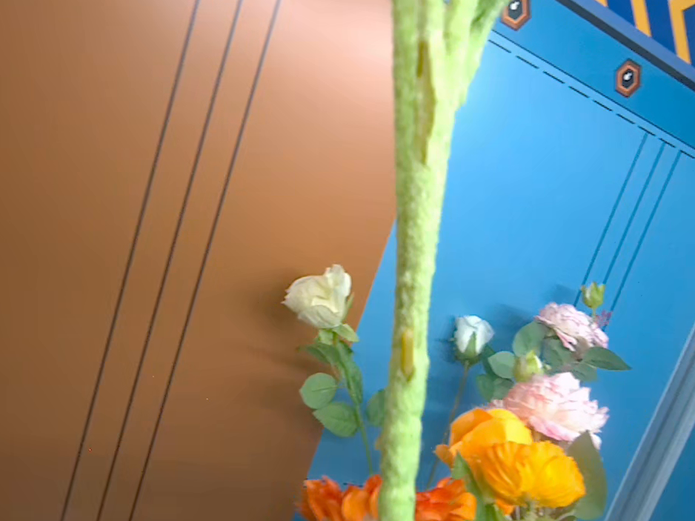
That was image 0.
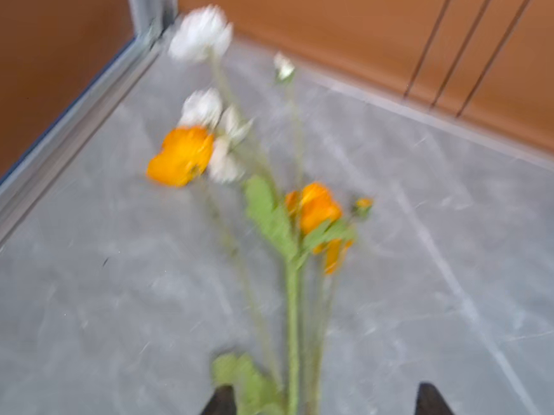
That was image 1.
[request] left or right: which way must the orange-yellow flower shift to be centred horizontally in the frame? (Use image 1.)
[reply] Right.
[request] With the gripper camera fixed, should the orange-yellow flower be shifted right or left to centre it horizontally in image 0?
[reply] Left.
